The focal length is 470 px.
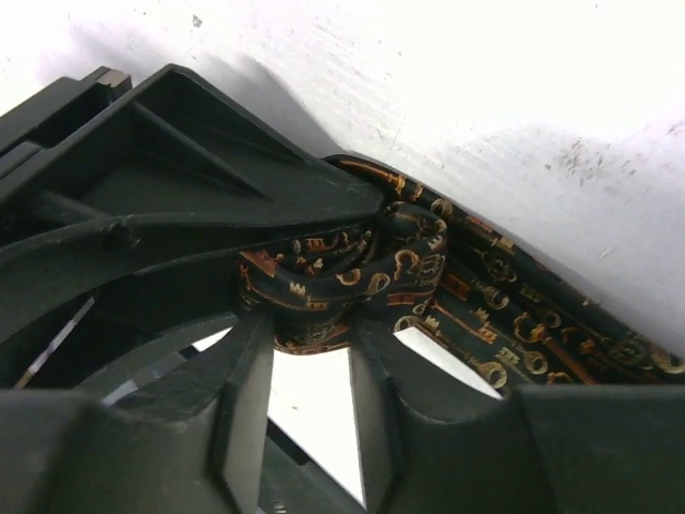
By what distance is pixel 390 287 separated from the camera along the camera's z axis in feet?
0.453

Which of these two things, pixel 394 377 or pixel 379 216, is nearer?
pixel 394 377

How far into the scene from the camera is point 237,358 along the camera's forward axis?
9.4cm

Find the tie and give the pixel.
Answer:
(534, 332)

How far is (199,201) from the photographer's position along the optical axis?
0.130m

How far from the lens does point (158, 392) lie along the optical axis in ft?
0.248

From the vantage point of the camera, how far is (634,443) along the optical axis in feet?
0.107

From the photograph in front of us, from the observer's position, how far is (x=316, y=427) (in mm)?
277

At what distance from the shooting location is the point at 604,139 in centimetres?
11.3

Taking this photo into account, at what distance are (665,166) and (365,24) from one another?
8.5 cm

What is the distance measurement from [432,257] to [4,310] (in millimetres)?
108

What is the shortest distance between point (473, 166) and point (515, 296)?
41 mm

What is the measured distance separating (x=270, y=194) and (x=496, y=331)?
3.23 inches

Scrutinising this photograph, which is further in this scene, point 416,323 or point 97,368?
point 416,323

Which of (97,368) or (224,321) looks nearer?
(97,368)

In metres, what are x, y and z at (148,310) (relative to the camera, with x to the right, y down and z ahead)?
(-0.064, 0.017, 0.150)

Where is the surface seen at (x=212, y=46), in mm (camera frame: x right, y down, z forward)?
(-49, -79, 171)

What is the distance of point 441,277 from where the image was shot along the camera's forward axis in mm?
152
